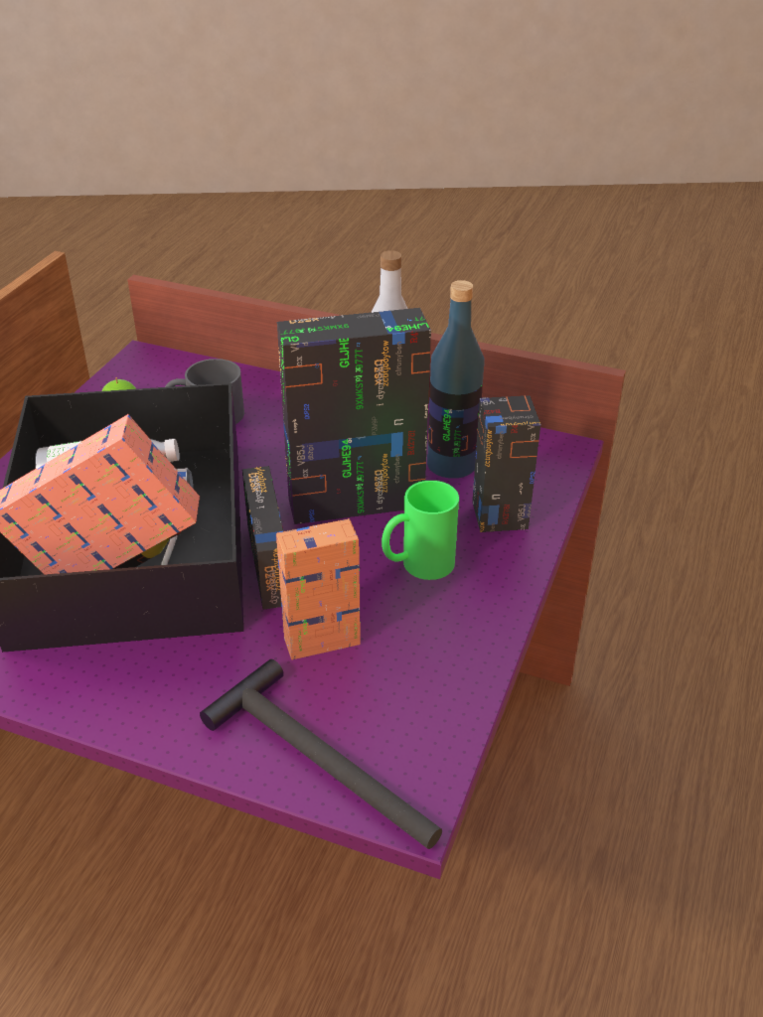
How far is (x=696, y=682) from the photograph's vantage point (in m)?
2.097

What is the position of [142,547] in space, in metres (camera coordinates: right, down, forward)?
(-0.296, 0.049, 1.322)

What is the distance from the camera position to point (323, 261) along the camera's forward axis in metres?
3.506

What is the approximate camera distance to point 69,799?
6.176 feet

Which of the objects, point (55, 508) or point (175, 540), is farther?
point (175, 540)

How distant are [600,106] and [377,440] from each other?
2.834 meters

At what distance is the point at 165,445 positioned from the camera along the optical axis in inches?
57.33

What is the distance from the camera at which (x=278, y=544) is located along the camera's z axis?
4.056 feet

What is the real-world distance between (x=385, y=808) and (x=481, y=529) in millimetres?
494

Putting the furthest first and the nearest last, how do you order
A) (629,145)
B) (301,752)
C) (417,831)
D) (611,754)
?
(629,145) → (611,754) → (301,752) → (417,831)

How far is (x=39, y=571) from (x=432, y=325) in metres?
1.955

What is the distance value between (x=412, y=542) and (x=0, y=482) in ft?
2.121

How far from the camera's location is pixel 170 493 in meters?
1.279

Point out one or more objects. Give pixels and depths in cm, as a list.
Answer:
- hammer (316,750): 118.5 cm

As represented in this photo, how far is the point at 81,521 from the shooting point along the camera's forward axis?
129.5cm

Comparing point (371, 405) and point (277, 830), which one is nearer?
point (371, 405)

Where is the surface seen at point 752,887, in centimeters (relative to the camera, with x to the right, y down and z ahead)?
(61.0, 62.3, 175.4)

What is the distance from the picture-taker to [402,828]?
112.1 centimetres
